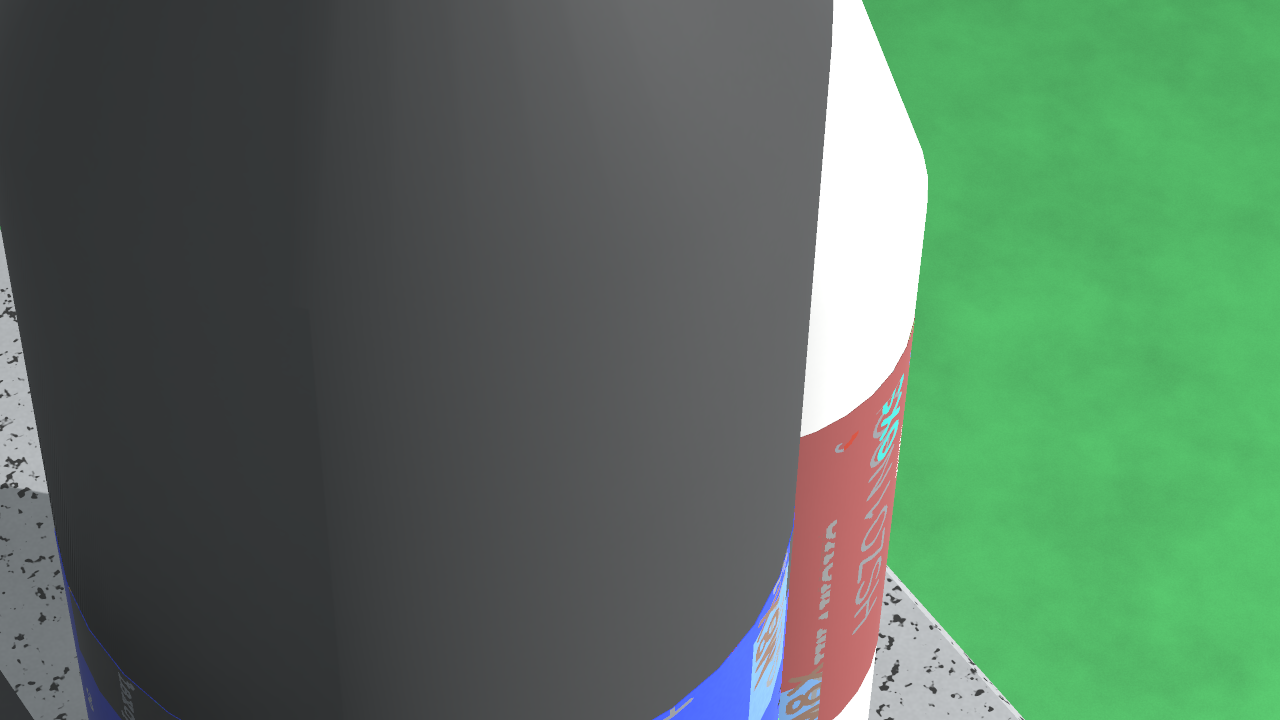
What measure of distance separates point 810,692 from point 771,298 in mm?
173

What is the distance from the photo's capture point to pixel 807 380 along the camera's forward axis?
452 mm

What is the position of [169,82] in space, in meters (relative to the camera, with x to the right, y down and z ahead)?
(-0.044, -0.026, 0.313)

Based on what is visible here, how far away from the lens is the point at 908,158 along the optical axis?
451 mm

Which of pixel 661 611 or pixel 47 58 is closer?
pixel 47 58

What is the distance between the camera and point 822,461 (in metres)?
0.467

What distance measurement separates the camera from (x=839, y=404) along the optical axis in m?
0.460

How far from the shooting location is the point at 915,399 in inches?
65.78

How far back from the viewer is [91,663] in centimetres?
39.4

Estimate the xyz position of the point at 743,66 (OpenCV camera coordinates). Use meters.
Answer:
(0.010, -0.028, 0.325)

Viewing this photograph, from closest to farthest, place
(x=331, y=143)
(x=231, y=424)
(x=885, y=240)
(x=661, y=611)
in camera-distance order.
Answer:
(x=331, y=143), (x=231, y=424), (x=661, y=611), (x=885, y=240)

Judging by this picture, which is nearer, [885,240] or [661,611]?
[661,611]

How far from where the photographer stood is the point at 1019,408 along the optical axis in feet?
5.473

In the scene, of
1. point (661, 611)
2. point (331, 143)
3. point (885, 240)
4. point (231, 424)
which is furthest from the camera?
point (885, 240)

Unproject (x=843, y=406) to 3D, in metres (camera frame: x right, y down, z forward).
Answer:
(0.028, 0.006, 0.461)

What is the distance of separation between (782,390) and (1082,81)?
4.871ft

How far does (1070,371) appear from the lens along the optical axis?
1.685 meters

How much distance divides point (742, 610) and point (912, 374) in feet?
4.281

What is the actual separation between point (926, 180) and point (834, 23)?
0.039m

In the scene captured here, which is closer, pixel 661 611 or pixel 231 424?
pixel 231 424

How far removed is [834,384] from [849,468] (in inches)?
0.84

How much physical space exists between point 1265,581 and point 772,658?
122.8cm

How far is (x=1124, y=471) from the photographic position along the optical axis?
1.642m
